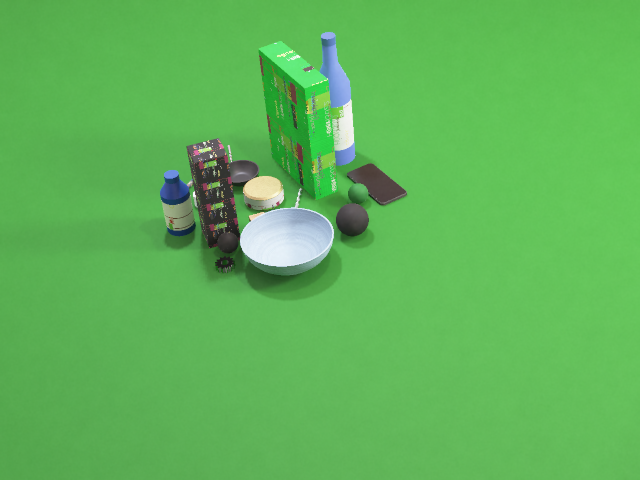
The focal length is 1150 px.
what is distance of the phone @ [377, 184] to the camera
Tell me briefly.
The depth is 2.45 m.

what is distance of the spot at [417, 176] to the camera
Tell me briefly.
The depth is 2.47 m.

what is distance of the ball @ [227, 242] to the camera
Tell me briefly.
The depth is 2.29 m.

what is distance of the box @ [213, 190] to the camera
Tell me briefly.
The depth is 2.25 m.

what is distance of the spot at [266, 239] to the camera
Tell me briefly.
The depth is 2.32 m.

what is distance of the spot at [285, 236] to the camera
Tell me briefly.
The depth is 2.33 m.

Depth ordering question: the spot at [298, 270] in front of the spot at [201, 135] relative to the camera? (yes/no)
yes

